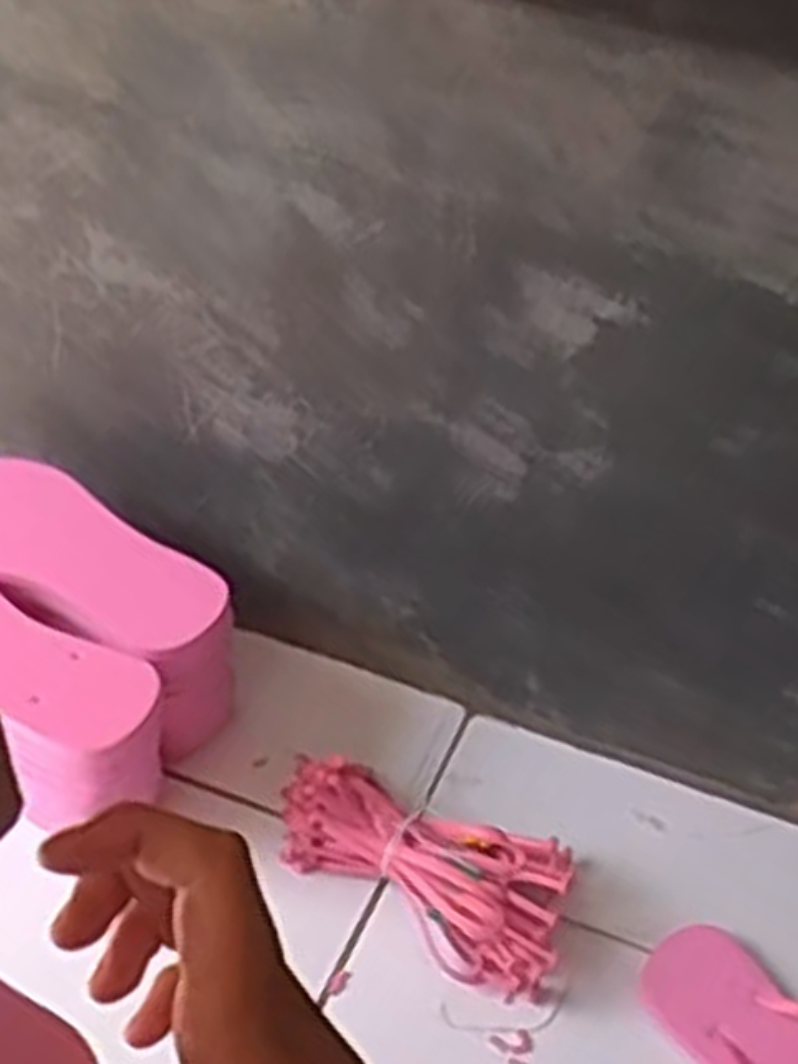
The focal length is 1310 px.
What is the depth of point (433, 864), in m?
0.856
